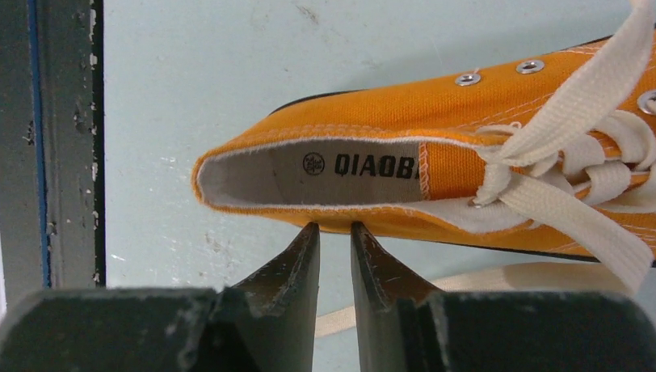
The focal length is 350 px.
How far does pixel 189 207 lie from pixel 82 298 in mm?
209

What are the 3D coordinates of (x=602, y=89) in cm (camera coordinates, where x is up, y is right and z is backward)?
(2.0, 5.7, -7.0)

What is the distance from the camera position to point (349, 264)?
194 millimetres

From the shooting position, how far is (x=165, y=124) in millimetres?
229

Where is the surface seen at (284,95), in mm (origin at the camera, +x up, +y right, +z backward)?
(50, -24, -192)

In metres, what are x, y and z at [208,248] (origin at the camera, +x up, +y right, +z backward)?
(-0.042, -0.079, -0.232)

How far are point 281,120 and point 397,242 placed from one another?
3.55 inches

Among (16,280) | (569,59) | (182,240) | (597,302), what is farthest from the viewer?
(16,280)

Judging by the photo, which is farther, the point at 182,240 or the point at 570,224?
the point at 182,240

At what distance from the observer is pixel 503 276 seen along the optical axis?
164 mm

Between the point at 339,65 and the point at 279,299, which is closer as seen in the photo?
the point at 279,299

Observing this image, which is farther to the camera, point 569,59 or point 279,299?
point 569,59

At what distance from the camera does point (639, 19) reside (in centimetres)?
6.5

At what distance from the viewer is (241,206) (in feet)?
0.435

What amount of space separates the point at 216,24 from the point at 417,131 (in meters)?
0.154

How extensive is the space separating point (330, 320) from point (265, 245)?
0.195ft

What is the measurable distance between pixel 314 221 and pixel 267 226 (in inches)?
3.14

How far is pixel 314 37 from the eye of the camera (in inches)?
7.11

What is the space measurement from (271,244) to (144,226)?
105mm

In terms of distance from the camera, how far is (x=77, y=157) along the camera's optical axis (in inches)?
10.38

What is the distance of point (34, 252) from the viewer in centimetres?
30.1

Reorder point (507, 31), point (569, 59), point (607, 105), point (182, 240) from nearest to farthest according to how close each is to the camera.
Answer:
point (607, 105) → point (569, 59) → point (507, 31) → point (182, 240)

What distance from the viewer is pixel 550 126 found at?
0.078 metres
